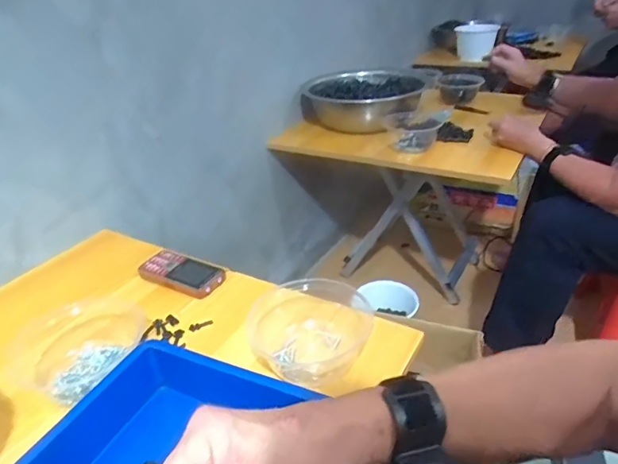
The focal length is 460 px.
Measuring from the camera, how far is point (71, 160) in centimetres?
78.1

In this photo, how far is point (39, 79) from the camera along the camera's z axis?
714 mm

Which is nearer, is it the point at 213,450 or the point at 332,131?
the point at 213,450

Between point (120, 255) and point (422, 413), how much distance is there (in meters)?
0.626

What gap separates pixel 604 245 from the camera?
83.5 cm

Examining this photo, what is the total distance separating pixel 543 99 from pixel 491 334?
666 mm

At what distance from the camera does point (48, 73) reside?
0.725 metres

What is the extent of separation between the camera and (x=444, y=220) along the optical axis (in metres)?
1.740

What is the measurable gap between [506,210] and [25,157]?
1471mm

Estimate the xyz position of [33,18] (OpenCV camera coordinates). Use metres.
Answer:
(-0.416, -0.322, 0.694)

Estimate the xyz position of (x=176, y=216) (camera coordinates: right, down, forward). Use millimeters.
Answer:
(-292, -34, 1015)

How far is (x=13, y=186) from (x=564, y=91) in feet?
4.130

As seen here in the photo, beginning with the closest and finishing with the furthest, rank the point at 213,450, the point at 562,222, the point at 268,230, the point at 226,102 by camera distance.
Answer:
the point at 213,450 < the point at 562,222 < the point at 226,102 < the point at 268,230

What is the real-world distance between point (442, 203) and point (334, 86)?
620mm

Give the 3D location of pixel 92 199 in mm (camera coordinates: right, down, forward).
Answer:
(-390, -59, 827)

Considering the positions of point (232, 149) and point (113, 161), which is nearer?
point (113, 161)

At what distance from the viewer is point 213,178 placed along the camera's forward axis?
1.128m

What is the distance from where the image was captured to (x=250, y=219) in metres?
1.278

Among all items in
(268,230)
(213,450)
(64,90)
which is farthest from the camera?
(268,230)

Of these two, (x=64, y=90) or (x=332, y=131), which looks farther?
(x=332, y=131)

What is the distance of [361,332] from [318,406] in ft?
0.821

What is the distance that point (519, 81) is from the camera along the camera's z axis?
1.258m

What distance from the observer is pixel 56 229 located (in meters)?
0.773
